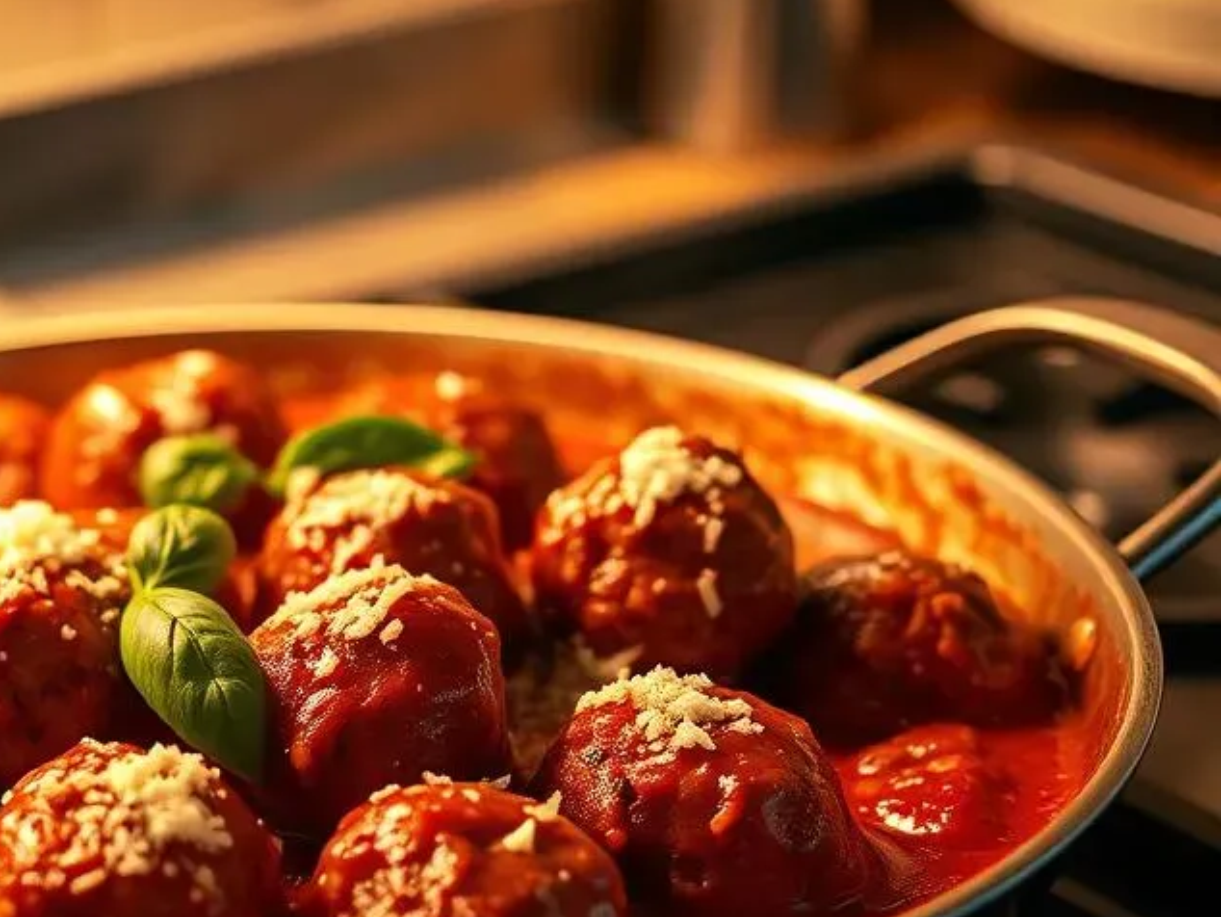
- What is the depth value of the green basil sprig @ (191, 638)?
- 67.7 centimetres
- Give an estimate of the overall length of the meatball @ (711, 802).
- 5.2 centimetres
